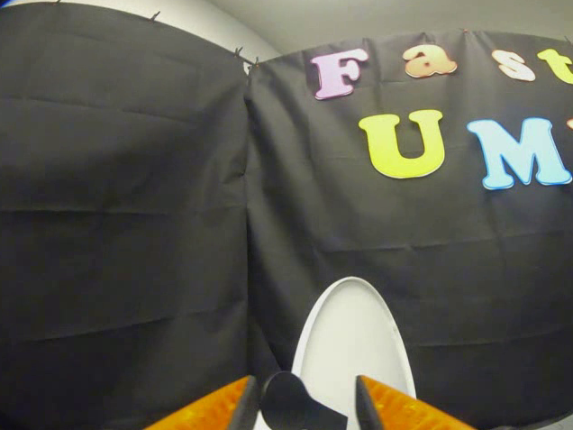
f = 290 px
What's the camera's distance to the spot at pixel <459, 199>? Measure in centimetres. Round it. 88 cm
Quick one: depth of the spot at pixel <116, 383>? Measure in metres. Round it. 0.57 m
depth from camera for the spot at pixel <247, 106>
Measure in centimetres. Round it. 131 cm
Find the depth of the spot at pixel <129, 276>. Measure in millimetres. 717 mm
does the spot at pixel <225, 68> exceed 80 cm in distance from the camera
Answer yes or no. yes
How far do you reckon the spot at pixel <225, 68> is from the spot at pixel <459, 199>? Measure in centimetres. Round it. 123 cm
